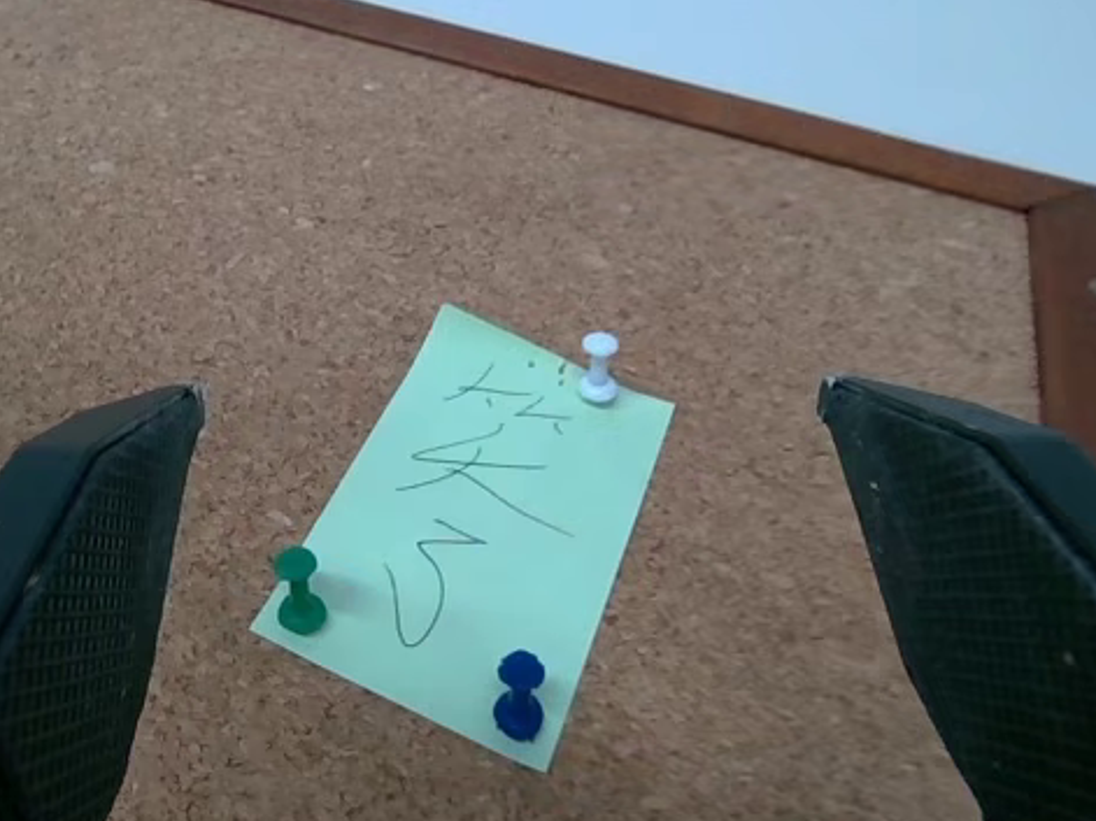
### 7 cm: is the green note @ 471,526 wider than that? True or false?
False

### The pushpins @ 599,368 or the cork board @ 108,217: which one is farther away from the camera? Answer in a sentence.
The more distant is the cork board.

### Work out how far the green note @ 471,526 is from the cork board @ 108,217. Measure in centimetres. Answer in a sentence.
My estimate is 11.2 cm.

